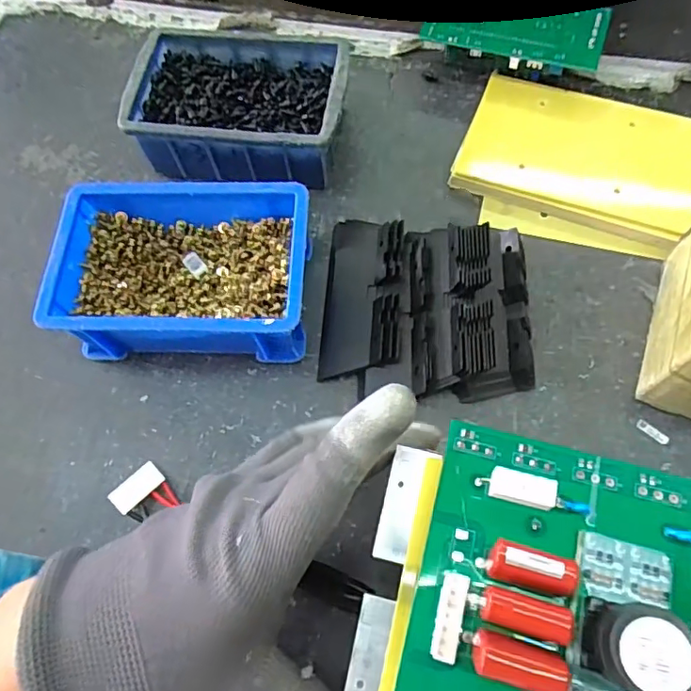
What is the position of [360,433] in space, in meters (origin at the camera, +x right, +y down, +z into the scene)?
(0.005, 0.031, 0.197)

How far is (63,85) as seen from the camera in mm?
466

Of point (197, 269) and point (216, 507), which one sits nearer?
point (216, 507)

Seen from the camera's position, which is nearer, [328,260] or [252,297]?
[252,297]

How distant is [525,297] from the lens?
349 mm

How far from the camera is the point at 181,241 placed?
14.16 inches

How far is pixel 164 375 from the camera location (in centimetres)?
35.0

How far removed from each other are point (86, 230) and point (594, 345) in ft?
1.066

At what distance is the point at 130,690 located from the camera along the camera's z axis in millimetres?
187

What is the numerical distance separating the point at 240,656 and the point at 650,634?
0.132 meters

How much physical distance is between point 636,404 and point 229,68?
1.186 feet

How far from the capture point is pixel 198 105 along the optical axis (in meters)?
0.387

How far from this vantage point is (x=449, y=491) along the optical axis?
0.700ft

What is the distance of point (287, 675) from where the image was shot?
0.200m

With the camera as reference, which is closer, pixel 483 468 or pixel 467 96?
pixel 483 468

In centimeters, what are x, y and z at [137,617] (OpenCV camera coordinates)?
(-7.2, 9.5, 19.3)

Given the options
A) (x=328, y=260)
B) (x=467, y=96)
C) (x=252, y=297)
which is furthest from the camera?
(x=467, y=96)

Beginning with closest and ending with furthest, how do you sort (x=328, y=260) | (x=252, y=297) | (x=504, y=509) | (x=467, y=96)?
(x=504, y=509) < (x=252, y=297) < (x=328, y=260) < (x=467, y=96)

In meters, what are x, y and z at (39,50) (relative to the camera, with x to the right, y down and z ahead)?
(-0.268, -0.258, 0.484)

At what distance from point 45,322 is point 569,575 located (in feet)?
0.928

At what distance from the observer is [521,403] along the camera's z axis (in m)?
0.333

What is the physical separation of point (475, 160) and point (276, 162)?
0.460 feet

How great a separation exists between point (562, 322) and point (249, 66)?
0.952 ft
